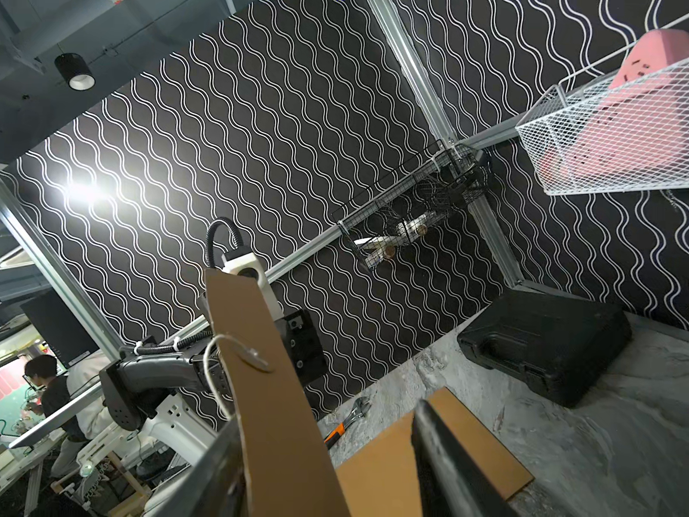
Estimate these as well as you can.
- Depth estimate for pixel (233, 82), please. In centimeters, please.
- 71.7 centimeters
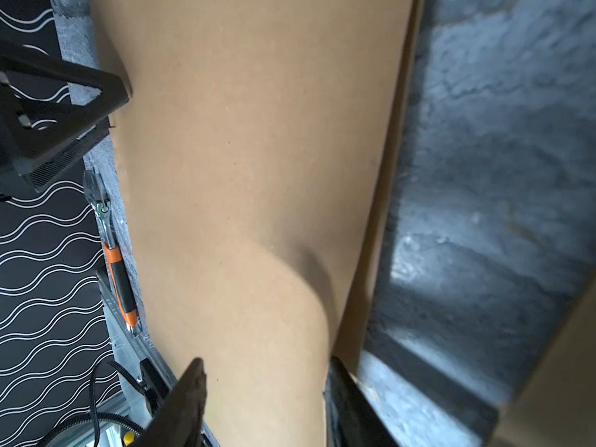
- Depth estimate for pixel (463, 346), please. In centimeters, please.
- 8.4 centimeters
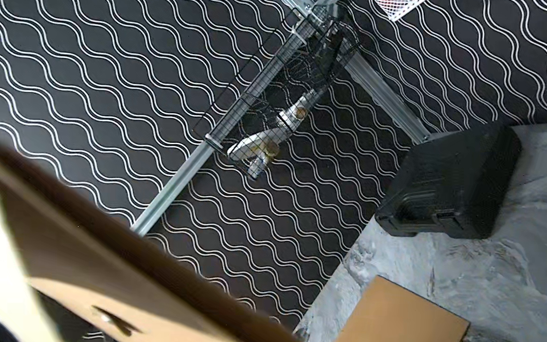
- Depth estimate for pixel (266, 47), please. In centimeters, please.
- 81.8 centimeters
